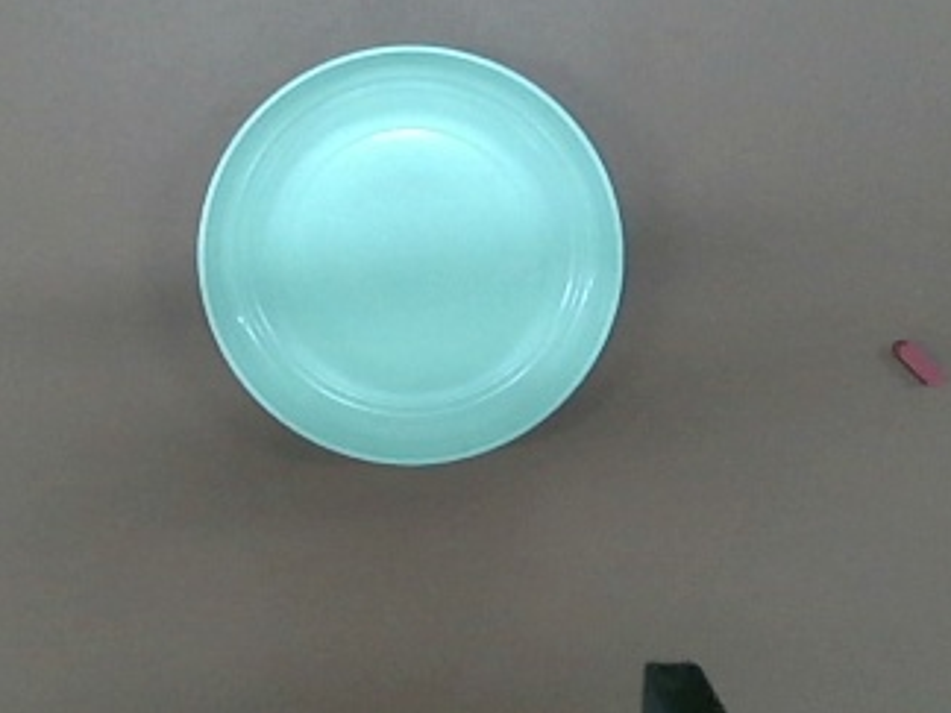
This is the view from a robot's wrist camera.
Edge to edge, the green plate at (409,245) spans 19.6 centimetres.
Relative to the camera, the green plate at (409,245) sits at a depth of 54.7 centimetres.
